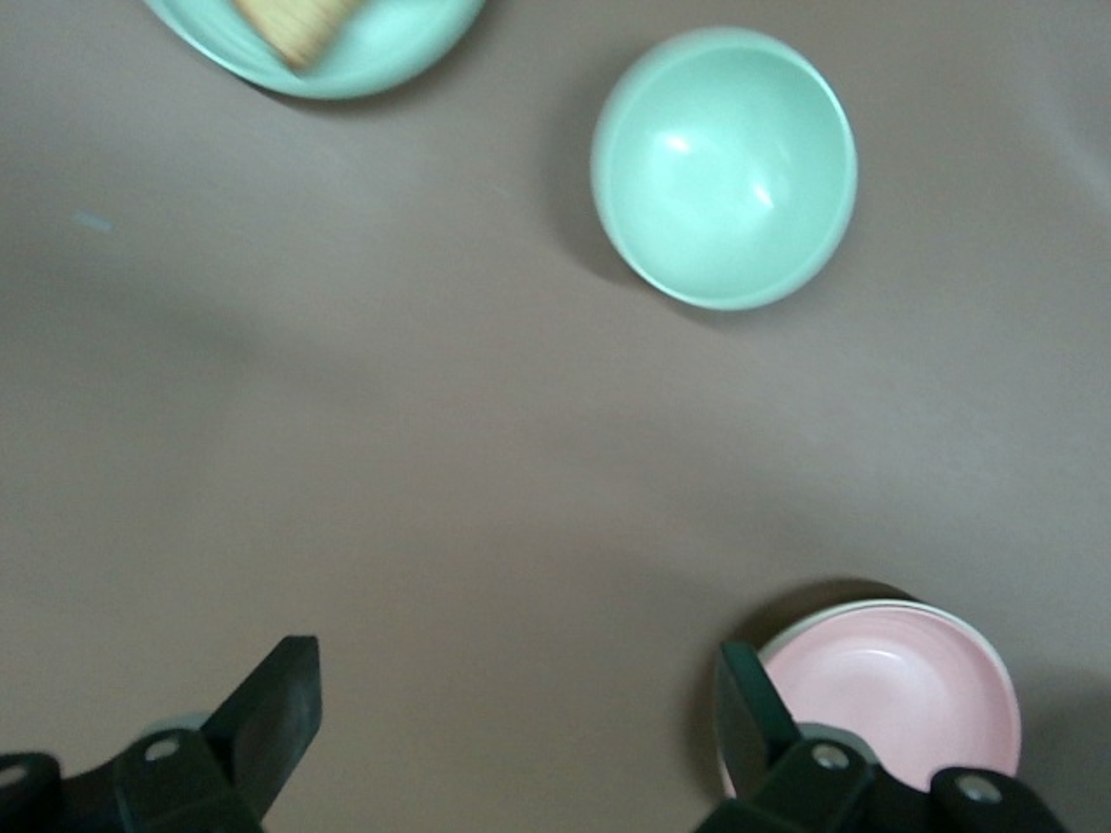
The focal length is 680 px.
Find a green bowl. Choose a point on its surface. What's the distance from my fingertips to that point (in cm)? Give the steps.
Where the fingertips would meet: at (518, 678), depth ≈ 16.4 cm
Green bowl: at (724, 169), depth ≈ 38.6 cm
Ahead = object depth - fingertip depth = 38.6 - 16.4 = 22.2 cm
Right of the fingertips ≈ 10.5 cm
Down from the fingertips ≈ -20.9 cm
Straight-line distance = sqrt(ahead^2 + right^2 + down^2) = sqrt(22.2^2 + 10.5^2 + (-20.9)^2) = 32.2 cm
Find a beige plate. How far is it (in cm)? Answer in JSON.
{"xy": [967, 630], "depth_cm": 42.7}
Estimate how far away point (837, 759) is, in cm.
10.4
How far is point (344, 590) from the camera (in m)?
0.431
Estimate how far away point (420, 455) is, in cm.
41.8
